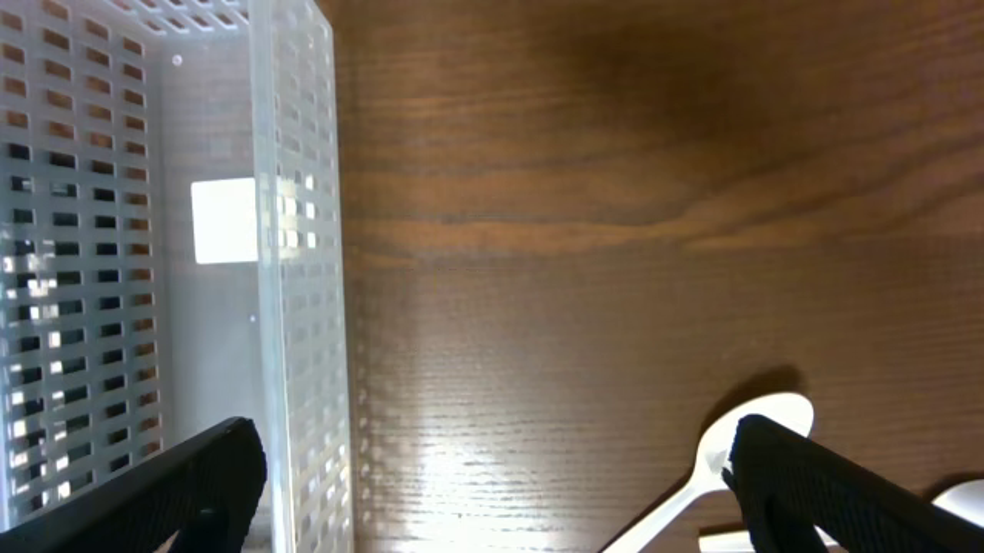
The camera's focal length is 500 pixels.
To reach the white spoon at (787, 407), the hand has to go right.
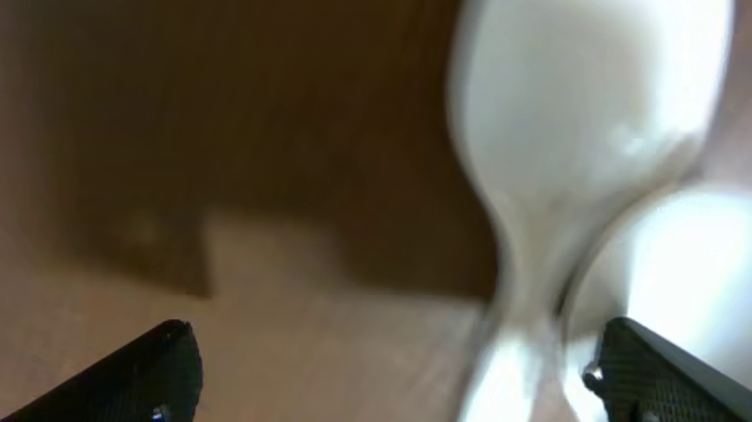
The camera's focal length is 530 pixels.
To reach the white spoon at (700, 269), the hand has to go right.
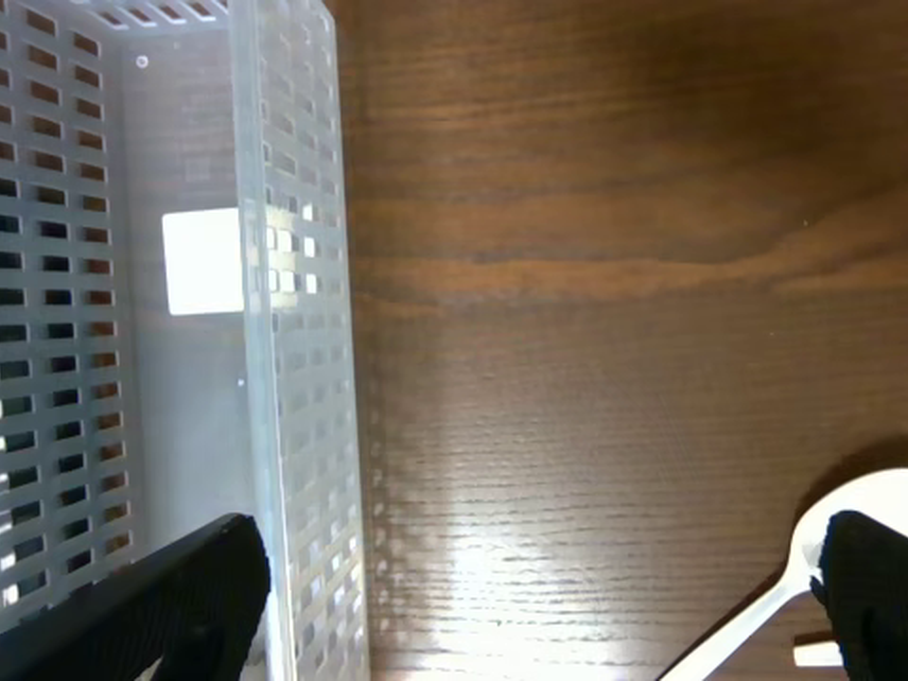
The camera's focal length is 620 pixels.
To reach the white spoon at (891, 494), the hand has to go right.
